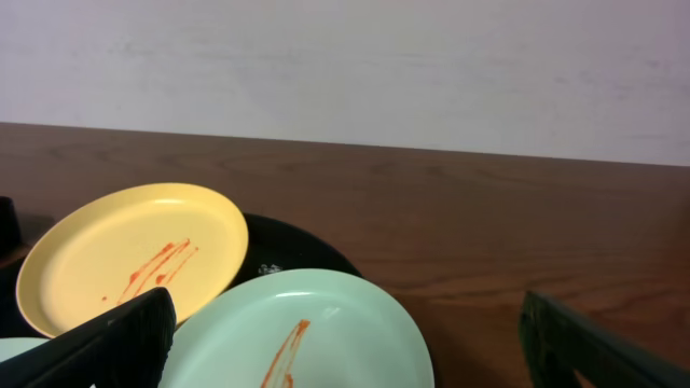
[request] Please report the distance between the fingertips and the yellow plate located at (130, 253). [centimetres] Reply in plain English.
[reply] It measures 31.1 cm.
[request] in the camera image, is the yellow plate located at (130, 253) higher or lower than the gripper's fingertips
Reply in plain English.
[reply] The yellow plate located at (130, 253) is higher in the camera image.
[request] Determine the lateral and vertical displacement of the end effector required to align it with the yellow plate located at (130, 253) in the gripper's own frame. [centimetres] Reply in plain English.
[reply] It's 20.2 cm left and 11.9 cm down.
